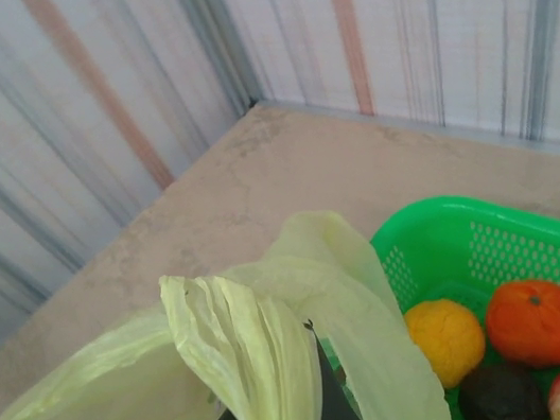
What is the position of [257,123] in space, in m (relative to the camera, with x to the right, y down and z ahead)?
(-0.044, -0.167, 0.807)

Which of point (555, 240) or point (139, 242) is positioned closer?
point (555, 240)

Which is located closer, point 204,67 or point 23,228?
point 23,228

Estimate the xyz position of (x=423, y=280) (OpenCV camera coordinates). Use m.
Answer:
(0.148, 0.073, 0.428)

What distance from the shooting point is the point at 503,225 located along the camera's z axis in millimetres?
361

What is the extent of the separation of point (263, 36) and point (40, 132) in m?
0.41

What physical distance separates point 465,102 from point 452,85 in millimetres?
31

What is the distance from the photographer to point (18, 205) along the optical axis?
25.94 inches

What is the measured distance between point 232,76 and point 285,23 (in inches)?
7.83

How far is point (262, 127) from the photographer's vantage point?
31.04 inches

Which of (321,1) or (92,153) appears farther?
(92,153)

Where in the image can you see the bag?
[258,347]

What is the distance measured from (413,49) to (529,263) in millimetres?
356

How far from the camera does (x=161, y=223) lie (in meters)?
0.69

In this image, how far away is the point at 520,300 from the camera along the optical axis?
0.33 metres

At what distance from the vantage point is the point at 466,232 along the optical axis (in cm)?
39.2

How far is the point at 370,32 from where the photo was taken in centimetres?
61.0

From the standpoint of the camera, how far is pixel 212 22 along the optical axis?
0.79 metres
